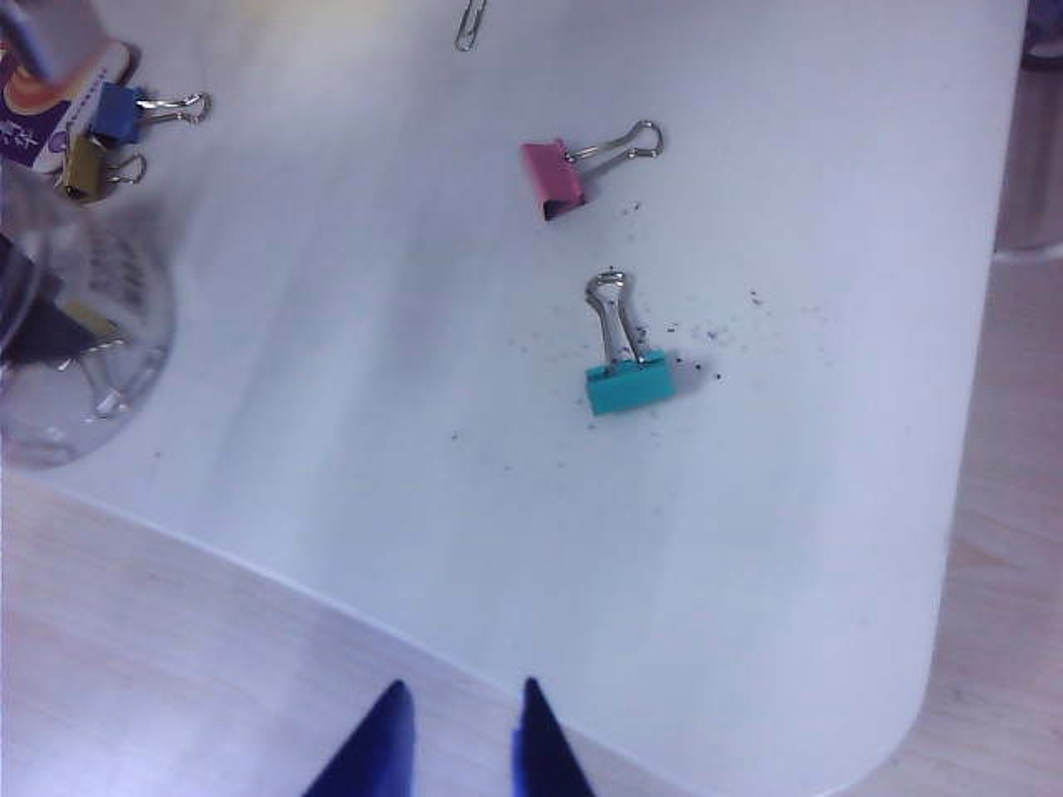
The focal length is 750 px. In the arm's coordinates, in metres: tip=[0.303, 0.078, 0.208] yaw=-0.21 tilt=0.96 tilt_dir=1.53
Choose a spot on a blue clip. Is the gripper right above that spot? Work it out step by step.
Blue clip: at (633, 381)
Going straight down, the gripper lands at: (614, 701)
Error right in the picture ≈ 0.010 m
Error up in the picture ≈ 0.089 m
Picture right, in the arm's axes = (cos(yaw), sin(yaw)) = (cos(-0.21), sin(-0.21)) = (0.978, -0.208)
Picture up, in the arm's axes = (-sin(yaw), cos(yaw)) = (0.208, 0.978)
Move = error right × picture right + error up × picture up = 0.010 × (0.978, -0.208) + 0.089 × (0.208, 0.978) = (0.028, 0.085) m
Target = tip + move = (0.303, 0.078) + (0.028, 0.085) = (0.331, 0.163) m
Length of the move = √(0.028² + 0.085²) = 0.089 m
Lined up (within 0.02 m)? 0.089 ≥ 0.02, so no
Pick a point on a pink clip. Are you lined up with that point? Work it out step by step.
Pink clip: at (552, 165)
Going straight down, the gripper lands at: (614, 701)
Error right in the picture ≈ -0.017 m
Error up in the picture ≈ 0.172 m
Picture right, in the arm's axes = (cos(yaw), sin(yaw)) = (cos(-0.21), sin(-0.21)) = (0.978, -0.208)
Picture up, in the arm's axes = (-sin(yaw), cos(yaw)) = (0.208, 0.978)
Move = error right × picture right + error up × picture up = -0.017 × (0.978, -0.208) + 0.172 × (0.208, 0.978) = (0.019, 0.172) m
Target = tip + move = (0.303, 0.078) + (0.019, 0.172) = (0.322, 0.250) m
Length of the move = √(0.019² + 0.172²) = 0.173 m
Lined up (within 0.02 m)? 0.173 ≥ 0.02, so no
